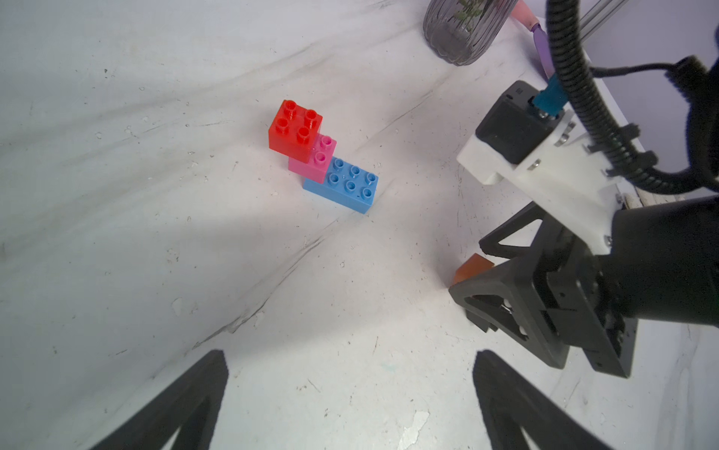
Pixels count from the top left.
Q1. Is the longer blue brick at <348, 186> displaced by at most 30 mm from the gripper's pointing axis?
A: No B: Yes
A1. B

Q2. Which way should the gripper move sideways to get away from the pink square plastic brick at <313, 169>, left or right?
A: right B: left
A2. A

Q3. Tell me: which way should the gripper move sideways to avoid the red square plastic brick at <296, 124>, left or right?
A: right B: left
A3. A

